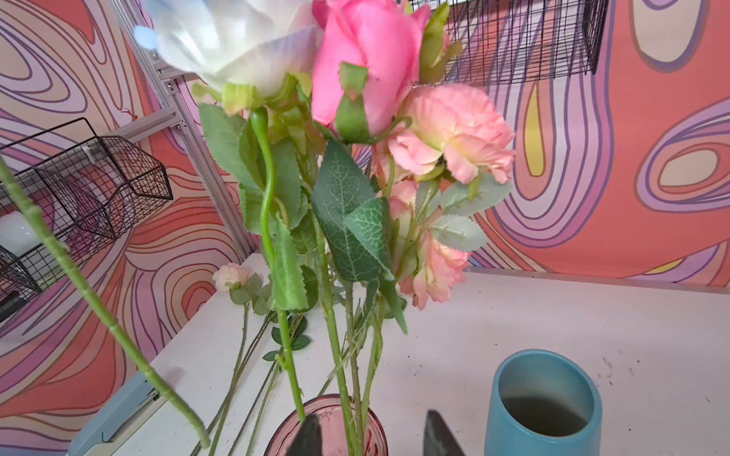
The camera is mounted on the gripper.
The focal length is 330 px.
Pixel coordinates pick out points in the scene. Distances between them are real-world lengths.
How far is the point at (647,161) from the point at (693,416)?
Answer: 0.326 meters
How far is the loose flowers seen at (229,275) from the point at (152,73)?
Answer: 0.435 meters
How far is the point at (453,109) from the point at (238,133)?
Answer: 0.103 meters
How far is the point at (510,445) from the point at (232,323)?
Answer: 0.625 meters
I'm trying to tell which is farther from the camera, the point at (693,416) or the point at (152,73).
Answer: the point at (152,73)
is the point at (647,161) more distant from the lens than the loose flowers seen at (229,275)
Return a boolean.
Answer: false
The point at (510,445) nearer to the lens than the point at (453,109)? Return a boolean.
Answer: false
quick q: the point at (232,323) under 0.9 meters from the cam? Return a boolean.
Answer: true
